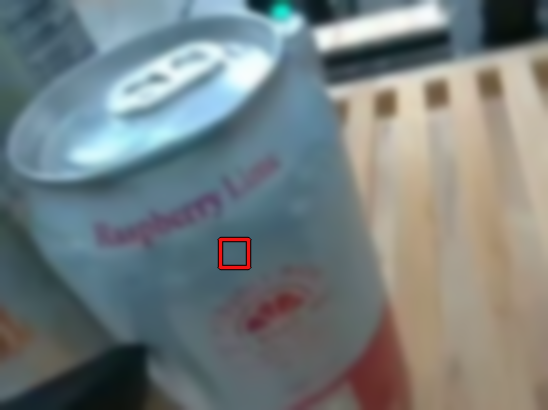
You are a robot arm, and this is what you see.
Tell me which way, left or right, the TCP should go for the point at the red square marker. left
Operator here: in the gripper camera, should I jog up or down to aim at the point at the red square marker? up
